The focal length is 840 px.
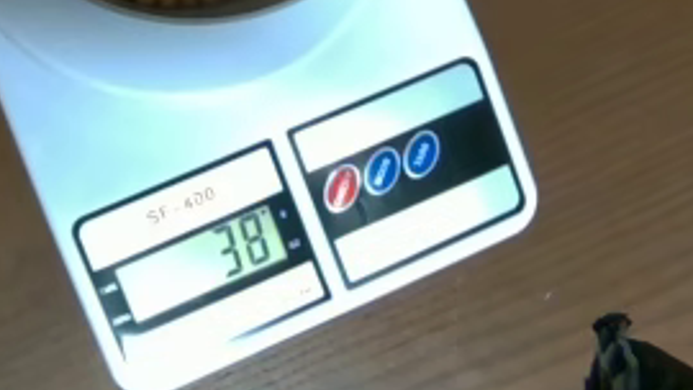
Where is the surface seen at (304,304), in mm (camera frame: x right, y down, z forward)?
(-15, 34, 274)

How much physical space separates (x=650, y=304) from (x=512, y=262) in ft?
0.18

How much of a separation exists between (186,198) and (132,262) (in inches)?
1.01

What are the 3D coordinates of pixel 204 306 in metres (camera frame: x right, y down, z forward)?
(-0.045, 0.035, 0.264)

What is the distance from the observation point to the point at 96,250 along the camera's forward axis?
0.824 feet

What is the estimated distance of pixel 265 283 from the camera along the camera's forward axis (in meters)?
0.27

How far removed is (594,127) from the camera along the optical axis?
1.040 ft

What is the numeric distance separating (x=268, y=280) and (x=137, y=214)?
4.7 centimetres

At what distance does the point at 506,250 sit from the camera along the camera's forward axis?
1.012 feet

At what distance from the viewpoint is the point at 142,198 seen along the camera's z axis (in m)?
0.25

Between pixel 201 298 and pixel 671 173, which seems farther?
pixel 671 173

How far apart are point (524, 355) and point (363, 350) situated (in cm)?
5.8

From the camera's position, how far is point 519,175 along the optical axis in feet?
0.95

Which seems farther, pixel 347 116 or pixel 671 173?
pixel 671 173

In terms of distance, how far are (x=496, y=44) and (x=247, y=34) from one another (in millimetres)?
105

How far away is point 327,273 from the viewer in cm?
27.5

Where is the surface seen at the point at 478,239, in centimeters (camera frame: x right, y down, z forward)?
(4.2, 1.4, 28.9)

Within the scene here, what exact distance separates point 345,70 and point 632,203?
4.80 inches

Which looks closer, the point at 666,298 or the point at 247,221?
the point at 247,221

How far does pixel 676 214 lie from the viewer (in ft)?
1.07

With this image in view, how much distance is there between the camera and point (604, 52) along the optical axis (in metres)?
0.32
